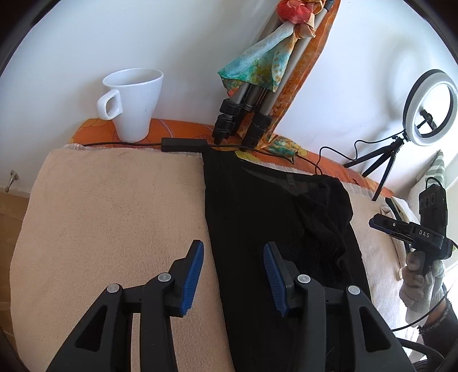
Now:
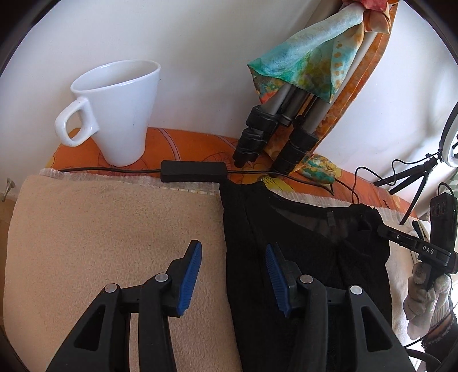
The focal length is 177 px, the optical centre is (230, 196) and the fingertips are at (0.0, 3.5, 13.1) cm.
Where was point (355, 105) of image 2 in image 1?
[307, 94]
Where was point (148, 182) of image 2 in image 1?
[151, 151]
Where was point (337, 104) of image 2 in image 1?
[287, 93]
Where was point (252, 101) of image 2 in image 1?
[223, 96]
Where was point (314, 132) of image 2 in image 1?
[270, 115]
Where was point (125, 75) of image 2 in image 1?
[138, 79]
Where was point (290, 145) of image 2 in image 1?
[253, 125]
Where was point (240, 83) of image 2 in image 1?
[216, 85]
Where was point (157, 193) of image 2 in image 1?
[158, 156]
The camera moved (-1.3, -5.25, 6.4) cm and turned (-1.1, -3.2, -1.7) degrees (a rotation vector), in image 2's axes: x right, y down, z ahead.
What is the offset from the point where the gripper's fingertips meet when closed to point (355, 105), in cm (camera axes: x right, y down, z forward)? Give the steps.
Same point in image 1: (307, 94)
Lens distortion: too large to triangulate
Estimated depth ≈ 16.7 cm
Right of the camera ≈ 16.7 cm
Down from the camera ≈ -12.2 cm
From the fingertips = (right, down, depth) - fingertips = (16.7, -12.2, 16.7) - (0.0, 3.5, 13.1) = (16.7, -15.7, 3.6) cm
Between the fingers? no
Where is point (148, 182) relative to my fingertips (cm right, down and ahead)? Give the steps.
Same point in image 1: (151, 151)
Lens distortion: too large to triangulate
Estimated depth ≈ 14.6 cm
Right of the camera ≈ -7.4 cm
Down from the camera ≈ -1.3 cm
From the fingertips = (right, down, depth) - fingertips = (-7.4, -1.3, 14.6) - (0.0, 3.5, 13.1) = (-7.4, -4.8, 1.5) cm
Between the fingers? no
